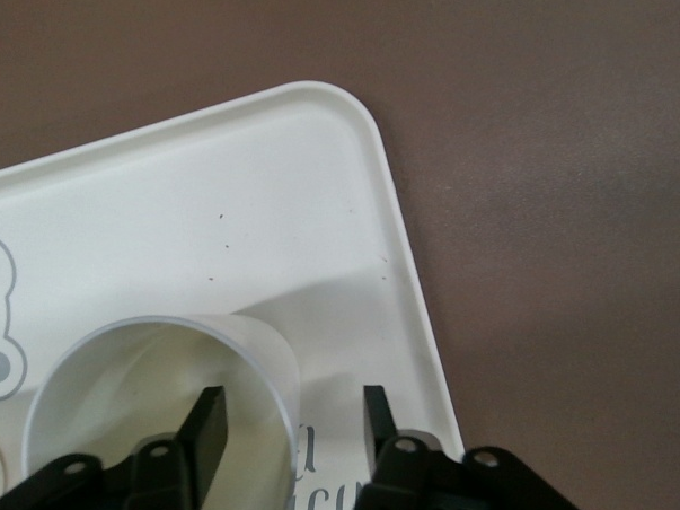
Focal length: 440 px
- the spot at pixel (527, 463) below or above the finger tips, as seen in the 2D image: Below.
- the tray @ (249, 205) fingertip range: 9.0 cm.
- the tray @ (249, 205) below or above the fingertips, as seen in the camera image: Above.
